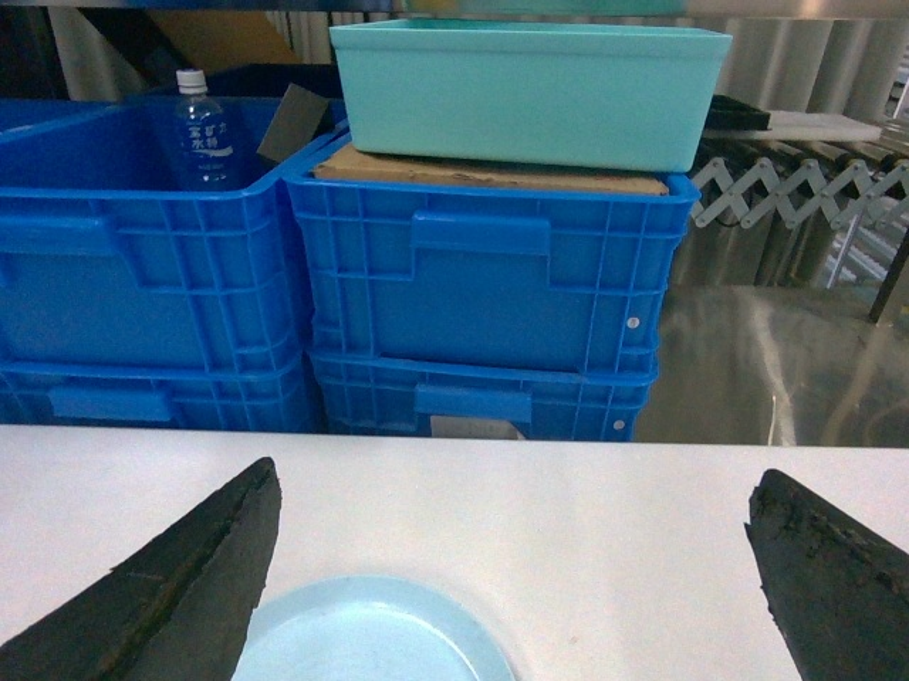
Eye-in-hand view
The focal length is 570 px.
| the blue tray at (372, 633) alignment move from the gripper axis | 6.5 cm left / 24.1 cm down. |
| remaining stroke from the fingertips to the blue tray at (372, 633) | 13.1 cm. |
